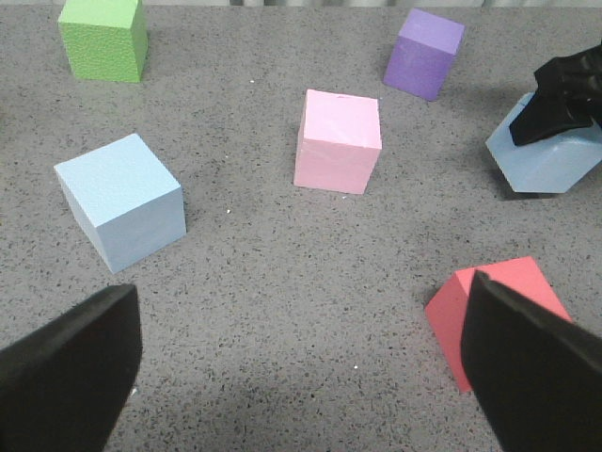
Question: Which is closest to the camera between the held blue block at <551, 160> and pixel <409, 108>?
Answer: The held blue block at <551, 160>

Question: Estimate the camera's range to pixel <417, 427>. No need to be exact.
Answer: About 30 centimeters

Question: How far is pixel <456, 282> from where the picture was taken? No need to be exact.
Answer: About 31 centimeters

Question: Which is the far one, pixel <254, 107> or pixel <287, 433>?
Answer: Pixel <254, 107>

Question: Pixel <414, 344> vs pixel <499, 109>, which is nearer the lens?
Answer: Pixel <414, 344>

Question: In the actual world, the held blue block at <551, 160> is how far from pixel <254, 107>? No need to be exact.
Answer: About 27 centimeters

